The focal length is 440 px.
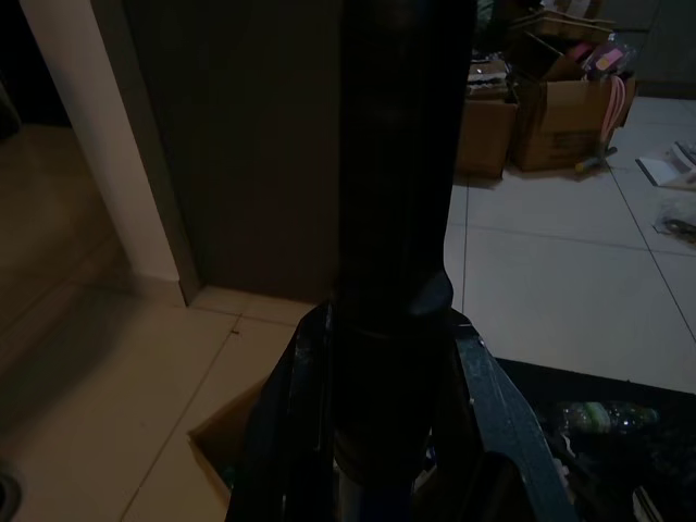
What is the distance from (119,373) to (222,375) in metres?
0.204

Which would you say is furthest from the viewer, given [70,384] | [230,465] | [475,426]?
[70,384]

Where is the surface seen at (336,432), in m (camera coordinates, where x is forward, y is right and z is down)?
(0.091, -0.003, 0.035)

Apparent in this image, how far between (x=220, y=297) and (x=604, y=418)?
0.778 metres

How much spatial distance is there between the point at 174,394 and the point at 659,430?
2.692 feet

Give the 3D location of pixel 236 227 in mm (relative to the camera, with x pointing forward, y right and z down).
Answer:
(863, -231, -74)

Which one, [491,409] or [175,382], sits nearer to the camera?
[491,409]

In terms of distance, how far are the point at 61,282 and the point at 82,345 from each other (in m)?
0.221

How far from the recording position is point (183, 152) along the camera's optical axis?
31.18 inches

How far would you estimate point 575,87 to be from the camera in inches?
50.21

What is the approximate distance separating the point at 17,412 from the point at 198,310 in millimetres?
366

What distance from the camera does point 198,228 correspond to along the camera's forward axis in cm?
88.9

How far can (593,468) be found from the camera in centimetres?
64.9

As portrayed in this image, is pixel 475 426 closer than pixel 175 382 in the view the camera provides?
Yes

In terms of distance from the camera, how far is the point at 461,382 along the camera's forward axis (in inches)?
2.91

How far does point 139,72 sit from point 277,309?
1.712 feet

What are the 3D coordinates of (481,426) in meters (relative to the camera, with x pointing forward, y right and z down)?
(0.065, 0.019, 0.024)

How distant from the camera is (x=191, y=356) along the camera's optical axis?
0.858 metres

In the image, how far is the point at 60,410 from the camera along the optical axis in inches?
31.03

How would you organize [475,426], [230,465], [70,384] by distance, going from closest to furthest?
[475,426] → [230,465] → [70,384]

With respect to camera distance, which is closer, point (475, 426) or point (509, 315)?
point (475, 426)

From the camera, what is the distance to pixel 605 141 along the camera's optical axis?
4.496 feet

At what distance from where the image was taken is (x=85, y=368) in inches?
32.99
